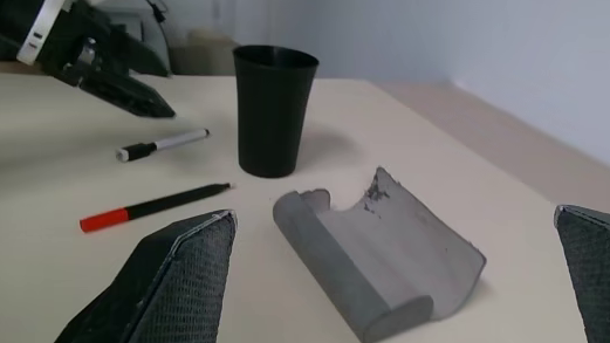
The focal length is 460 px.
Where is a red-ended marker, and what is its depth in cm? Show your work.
Pixel: (108, 219)
Opposite edges: (80, 227), (229, 184)
Size in the image = √((229 − 80)² + (227 − 184)²) = 155 px
Actual size ≈ 13.0 cm
Depth = focal length × actual size ÷ size in the image = 460 × 13.0 ÷ 155 = 38.6 cm
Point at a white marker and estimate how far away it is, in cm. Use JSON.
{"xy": [131, 153], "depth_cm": 44.5}
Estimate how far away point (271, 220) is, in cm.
40.5
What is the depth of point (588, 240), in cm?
8.6
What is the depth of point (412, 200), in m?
0.40
